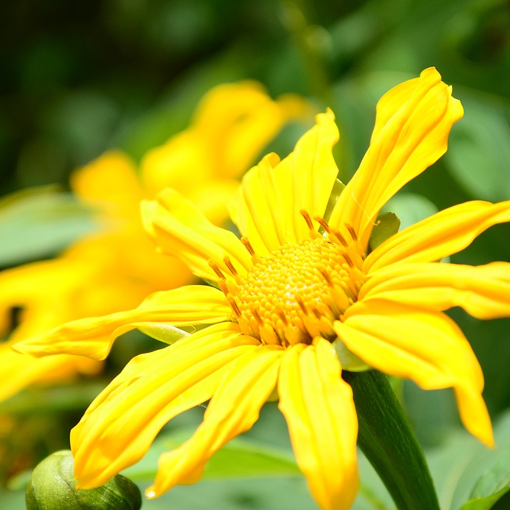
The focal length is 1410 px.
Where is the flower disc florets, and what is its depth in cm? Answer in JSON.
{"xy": [296, 288], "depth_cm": 27.0}
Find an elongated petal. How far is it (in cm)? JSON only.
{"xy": [465, 227], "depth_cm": 25.3}
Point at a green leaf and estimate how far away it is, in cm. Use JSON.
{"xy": [6, 233], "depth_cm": 44.1}
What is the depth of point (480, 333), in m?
0.39
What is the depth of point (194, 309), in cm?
28.2
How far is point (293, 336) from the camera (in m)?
0.27
